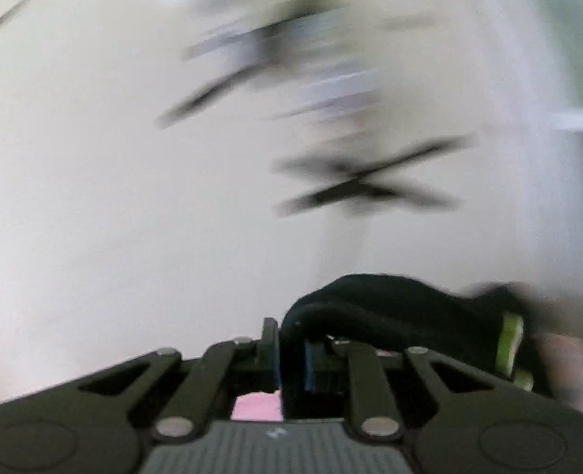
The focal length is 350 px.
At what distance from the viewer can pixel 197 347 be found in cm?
46.7

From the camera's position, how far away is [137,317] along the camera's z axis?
1.490ft

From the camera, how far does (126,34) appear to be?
15.55 inches

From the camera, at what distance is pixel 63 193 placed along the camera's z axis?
16.58 inches

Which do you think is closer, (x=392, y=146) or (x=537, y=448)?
(x=537, y=448)

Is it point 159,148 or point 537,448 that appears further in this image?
point 159,148

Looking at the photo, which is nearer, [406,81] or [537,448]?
[537,448]

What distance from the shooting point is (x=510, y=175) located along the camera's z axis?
18.29 inches

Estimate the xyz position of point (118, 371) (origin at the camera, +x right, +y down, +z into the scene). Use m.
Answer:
(-0.042, 0.033, 0.072)

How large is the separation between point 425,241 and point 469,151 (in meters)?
0.151

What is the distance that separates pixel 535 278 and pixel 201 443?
0.579 metres

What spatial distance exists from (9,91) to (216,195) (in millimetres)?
408

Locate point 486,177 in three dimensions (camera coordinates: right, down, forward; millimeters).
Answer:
(298, -89, 463)

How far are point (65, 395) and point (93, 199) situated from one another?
446 mm

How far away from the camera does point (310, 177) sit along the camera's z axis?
445mm

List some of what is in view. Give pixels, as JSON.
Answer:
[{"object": "green cuff", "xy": [405, 318]}]

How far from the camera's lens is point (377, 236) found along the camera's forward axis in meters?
0.462

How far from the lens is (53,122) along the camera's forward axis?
40.4 centimetres
